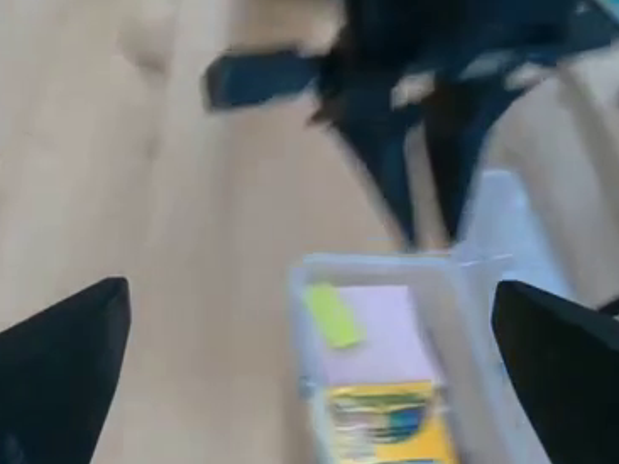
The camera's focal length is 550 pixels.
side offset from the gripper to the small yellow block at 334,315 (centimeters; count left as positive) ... -4.3
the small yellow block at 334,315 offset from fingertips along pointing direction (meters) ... 0.232
